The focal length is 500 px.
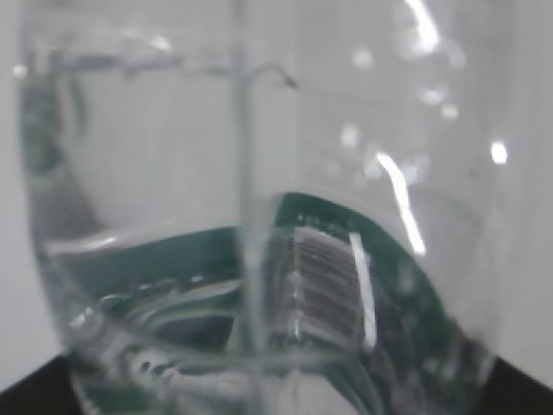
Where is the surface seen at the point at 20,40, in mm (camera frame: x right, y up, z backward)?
(-164, 107, -320)

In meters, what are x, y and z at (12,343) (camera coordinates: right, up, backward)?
(-0.163, -0.084, -0.320)

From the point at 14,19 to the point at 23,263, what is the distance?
0.154 meters

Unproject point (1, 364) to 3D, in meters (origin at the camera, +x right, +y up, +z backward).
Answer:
(-0.163, -0.093, -0.307)

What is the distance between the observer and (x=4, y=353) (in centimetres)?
31.1

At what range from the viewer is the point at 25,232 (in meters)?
0.330

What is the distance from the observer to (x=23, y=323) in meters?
0.331

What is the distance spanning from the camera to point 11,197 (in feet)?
1.032

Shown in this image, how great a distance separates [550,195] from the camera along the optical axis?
10.95 inches

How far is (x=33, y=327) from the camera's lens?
34.4 centimetres

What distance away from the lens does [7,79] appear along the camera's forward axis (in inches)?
12.07

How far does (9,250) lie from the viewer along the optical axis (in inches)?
12.33

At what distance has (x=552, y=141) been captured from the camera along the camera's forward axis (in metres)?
0.280
